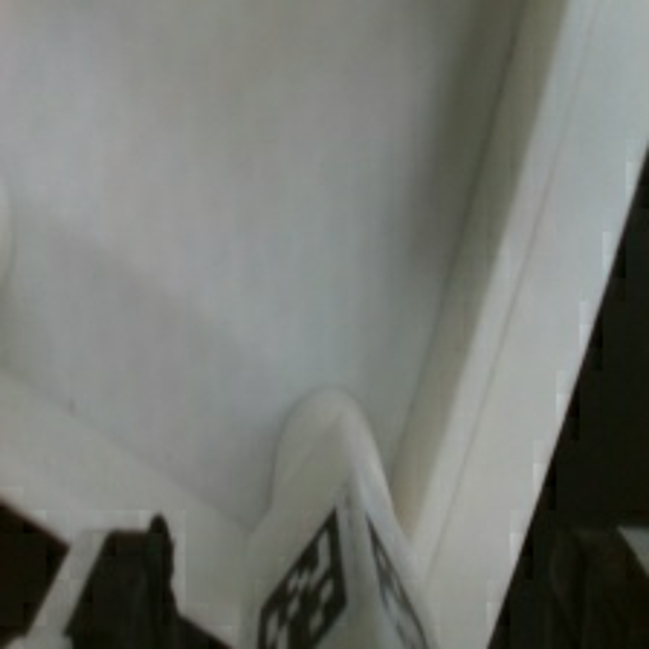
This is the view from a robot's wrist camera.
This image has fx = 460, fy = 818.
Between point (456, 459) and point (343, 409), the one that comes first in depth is point (456, 459).
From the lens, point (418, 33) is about 12.8 cm away.
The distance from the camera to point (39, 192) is 12.8 cm.
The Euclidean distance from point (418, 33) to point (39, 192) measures 10.9 cm.
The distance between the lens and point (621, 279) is 14.1 cm.
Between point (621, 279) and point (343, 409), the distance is 8.9 cm.
